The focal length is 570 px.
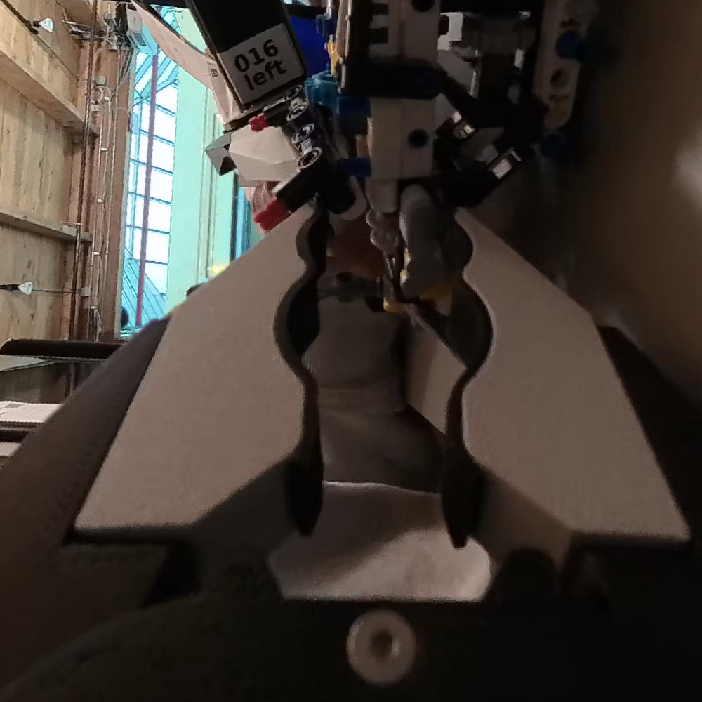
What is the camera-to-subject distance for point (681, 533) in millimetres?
65

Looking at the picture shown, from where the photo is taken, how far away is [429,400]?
295mm

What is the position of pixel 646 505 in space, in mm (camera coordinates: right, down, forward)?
(35, 17, 68)

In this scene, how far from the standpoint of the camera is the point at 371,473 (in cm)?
36.3

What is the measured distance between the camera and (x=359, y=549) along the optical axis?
0.893 feet

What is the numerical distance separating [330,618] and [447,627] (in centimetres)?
1.1

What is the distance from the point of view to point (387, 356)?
14.08 inches

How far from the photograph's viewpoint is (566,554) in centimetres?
6.6

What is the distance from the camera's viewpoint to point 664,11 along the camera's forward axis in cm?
9.3

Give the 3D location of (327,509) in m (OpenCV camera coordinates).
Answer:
(-0.009, 0.073, 0.294)

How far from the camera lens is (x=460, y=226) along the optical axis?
0.379 feet

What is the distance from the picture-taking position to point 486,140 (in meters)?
0.13

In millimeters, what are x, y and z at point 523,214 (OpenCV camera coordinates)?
(53, -42, 164)
